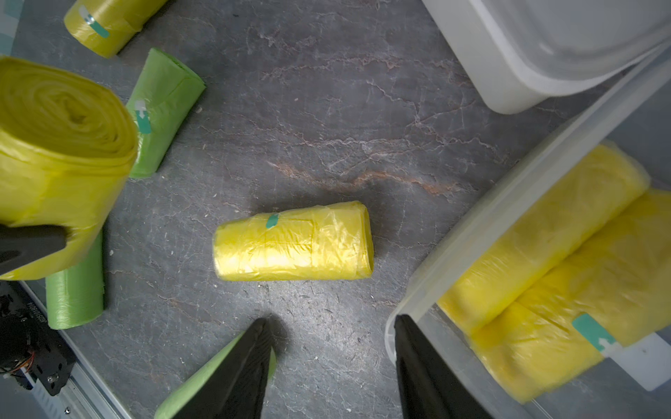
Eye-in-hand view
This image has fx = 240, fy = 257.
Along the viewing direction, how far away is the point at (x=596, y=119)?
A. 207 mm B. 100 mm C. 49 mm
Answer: B.
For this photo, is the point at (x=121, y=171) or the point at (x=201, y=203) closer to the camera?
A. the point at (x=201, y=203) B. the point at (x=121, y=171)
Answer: B.
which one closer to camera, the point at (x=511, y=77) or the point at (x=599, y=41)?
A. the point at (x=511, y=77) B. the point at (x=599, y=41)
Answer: B.
